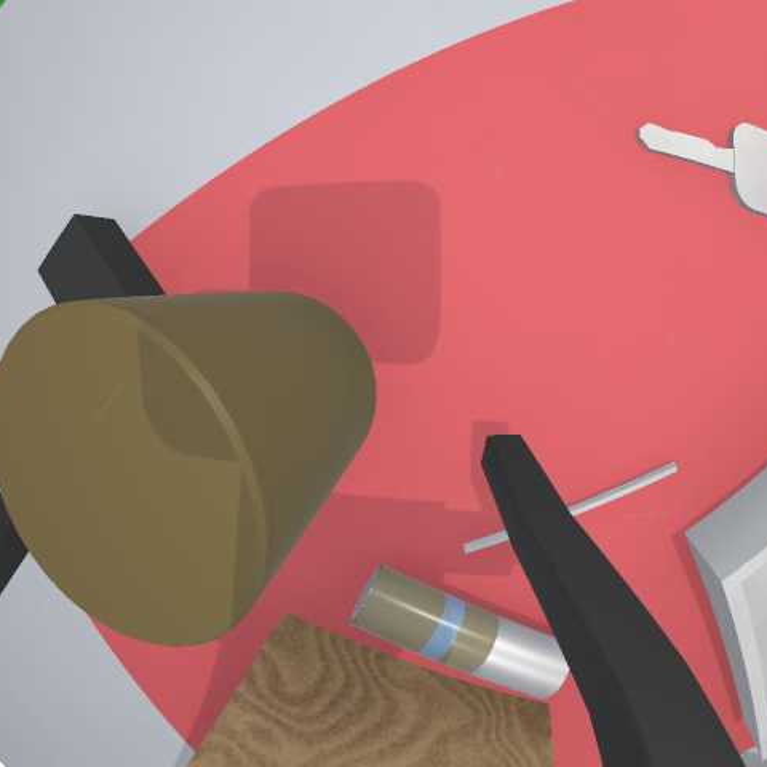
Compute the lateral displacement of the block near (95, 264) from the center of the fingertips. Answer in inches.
2.2in left

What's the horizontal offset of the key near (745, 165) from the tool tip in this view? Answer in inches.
5.2in right

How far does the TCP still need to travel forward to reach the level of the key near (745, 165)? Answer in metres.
Around 0.013m

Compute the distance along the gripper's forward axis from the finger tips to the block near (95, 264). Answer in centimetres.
Around 3.6cm

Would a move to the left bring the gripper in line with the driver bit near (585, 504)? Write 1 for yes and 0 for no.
0

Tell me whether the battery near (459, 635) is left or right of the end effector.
Right

